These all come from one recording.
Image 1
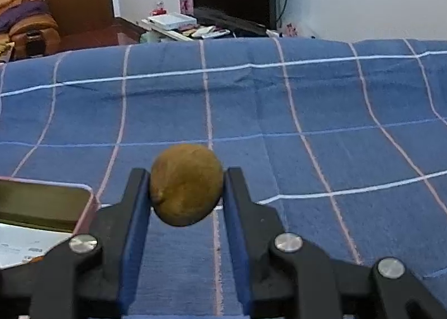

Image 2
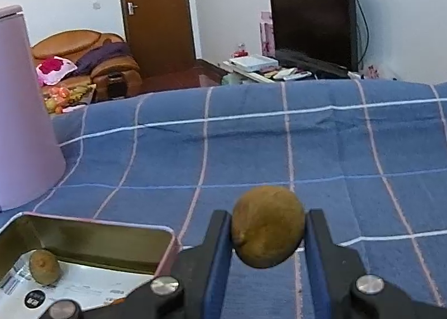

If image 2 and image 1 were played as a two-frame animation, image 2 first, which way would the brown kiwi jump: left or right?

left

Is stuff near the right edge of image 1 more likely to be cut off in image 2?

yes

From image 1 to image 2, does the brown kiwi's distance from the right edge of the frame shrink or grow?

shrink

